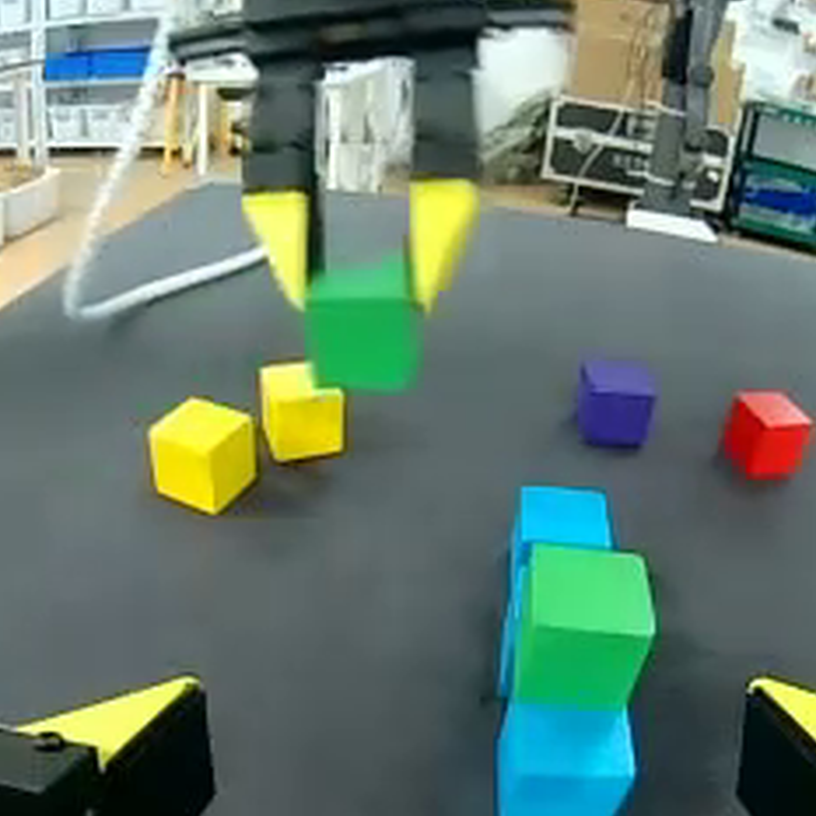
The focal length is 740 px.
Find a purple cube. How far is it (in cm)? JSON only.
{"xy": [621, 397], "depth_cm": 33.8}
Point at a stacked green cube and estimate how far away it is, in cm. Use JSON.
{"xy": [576, 621], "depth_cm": 16.8}
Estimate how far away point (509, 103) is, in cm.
384.4
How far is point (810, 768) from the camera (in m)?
0.08
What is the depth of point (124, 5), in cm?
356.8
